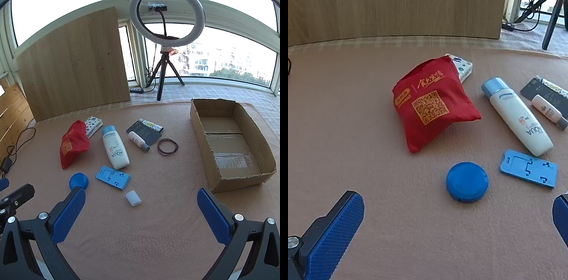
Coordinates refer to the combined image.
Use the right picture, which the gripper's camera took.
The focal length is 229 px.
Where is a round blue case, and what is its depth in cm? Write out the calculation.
Location: (467, 182)
Edge pixels: (445, 182), (489, 182)
Apparent span = 489 - 445 = 44 px
Actual span ~ 5.1 cm
Distance from the camera = focal length * actual span / apparent span = 229 * 5.1 / 44 = 26.5 cm
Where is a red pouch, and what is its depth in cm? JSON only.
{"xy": [433, 107], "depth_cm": 28.2}
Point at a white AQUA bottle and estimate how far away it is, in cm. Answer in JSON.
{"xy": [517, 116], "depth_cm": 31.5}
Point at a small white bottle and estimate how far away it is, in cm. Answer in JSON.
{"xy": [550, 111], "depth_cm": 34.1}
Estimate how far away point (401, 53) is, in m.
0.43
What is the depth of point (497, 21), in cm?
47.5
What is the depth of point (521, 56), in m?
0.46
